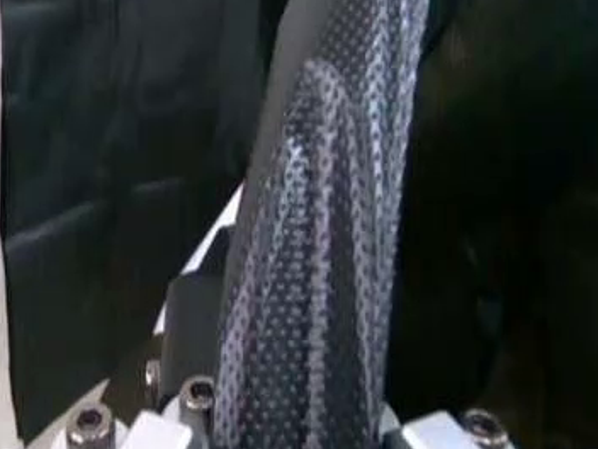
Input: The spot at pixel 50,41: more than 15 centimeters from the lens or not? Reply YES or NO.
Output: YES
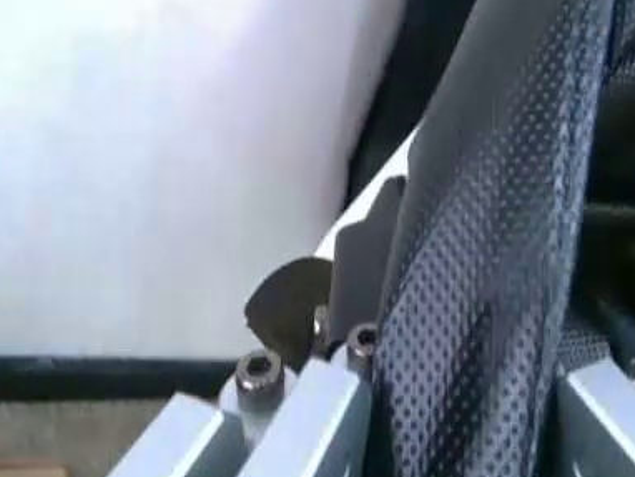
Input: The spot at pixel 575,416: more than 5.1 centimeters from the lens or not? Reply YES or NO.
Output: YES
